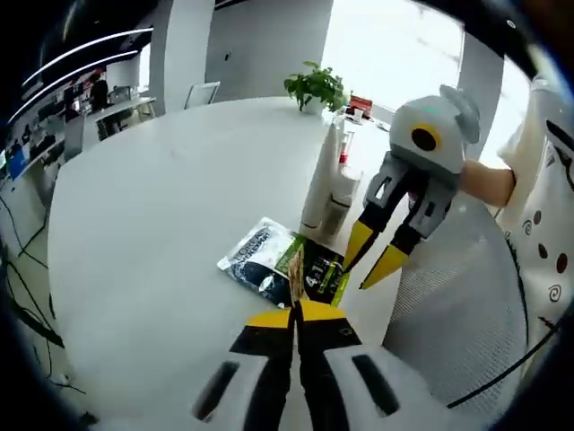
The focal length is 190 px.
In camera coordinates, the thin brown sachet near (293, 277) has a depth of 0.130 m.
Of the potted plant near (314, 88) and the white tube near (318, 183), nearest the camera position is the white tube.
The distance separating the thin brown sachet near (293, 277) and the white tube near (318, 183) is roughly 0.125 m.
